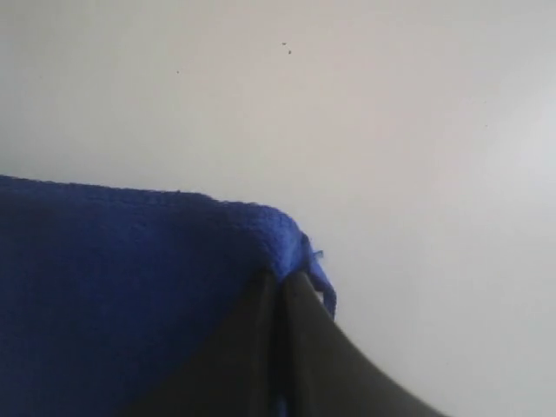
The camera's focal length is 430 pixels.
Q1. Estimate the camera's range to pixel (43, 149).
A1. 9.2 inches

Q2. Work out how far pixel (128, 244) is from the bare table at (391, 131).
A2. 5.6 inches

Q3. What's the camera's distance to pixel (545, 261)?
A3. 7.8 inches

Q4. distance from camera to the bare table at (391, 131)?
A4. 8.8 inches

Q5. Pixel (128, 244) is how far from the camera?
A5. 6.1 inches

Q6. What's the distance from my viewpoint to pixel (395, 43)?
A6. 9.4 inches

